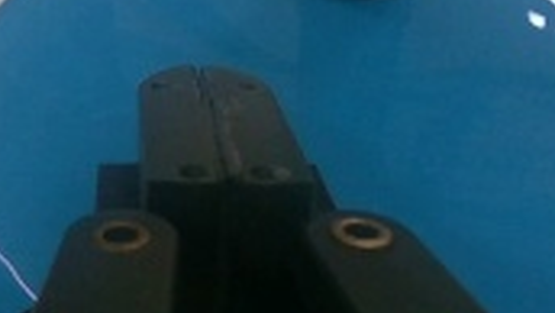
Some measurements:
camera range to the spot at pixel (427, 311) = 65 mm.
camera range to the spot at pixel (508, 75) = 139 mm.
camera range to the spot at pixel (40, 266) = 110 mm.
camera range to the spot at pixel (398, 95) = 134 mm.
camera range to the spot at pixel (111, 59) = 136 mm.
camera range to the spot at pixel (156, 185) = 79 mm.
